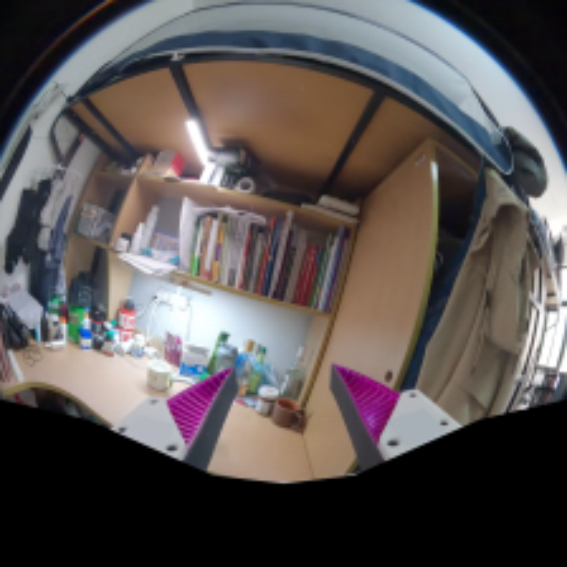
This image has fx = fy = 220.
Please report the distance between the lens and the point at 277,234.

823 mm

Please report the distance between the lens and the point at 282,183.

993 mm

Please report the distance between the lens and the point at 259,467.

456 mm

